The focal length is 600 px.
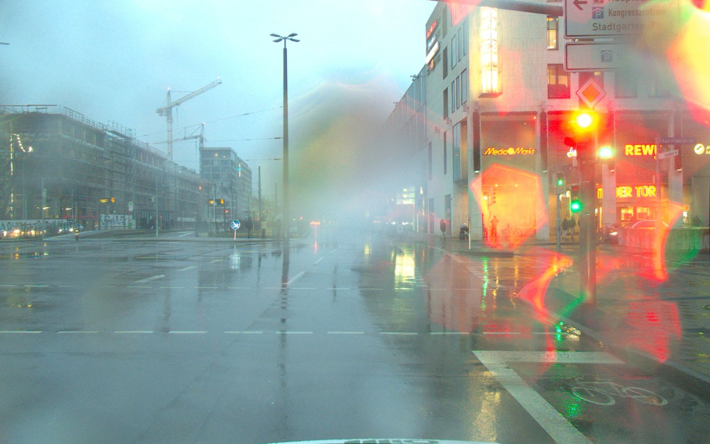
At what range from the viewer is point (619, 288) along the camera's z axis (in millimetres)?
12768

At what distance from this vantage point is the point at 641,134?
4872cm

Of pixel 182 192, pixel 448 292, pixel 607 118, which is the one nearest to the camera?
pixel 182 192

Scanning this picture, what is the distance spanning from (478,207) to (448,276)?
12.6 meters

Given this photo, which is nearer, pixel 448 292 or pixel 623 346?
pixel 623 346

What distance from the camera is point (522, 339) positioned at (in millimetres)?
7573

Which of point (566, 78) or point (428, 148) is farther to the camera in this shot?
point (428, 148)

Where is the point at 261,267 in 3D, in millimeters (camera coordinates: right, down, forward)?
(-6558, 3074, 39317)

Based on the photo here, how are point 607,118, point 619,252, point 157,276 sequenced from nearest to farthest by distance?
point 157,276 → point 619,252 → point 607,118

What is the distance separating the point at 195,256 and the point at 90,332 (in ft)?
104

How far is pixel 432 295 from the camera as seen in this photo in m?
56.4

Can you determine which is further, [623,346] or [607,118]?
[607,118]

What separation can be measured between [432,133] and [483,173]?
12214 millimetres

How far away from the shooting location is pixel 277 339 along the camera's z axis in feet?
24.6

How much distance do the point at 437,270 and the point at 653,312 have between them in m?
47.1

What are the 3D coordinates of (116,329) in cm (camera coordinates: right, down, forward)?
(-319, 138, 778)

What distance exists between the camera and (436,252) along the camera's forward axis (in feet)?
191

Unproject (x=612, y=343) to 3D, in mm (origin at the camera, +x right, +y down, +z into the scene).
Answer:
(3105, 1475, 7371)

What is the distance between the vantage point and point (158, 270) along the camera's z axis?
16568 millimetres

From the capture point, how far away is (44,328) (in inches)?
315

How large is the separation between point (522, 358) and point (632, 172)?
46852 millimetres

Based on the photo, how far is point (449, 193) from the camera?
173 ft

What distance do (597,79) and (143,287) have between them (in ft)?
32.1
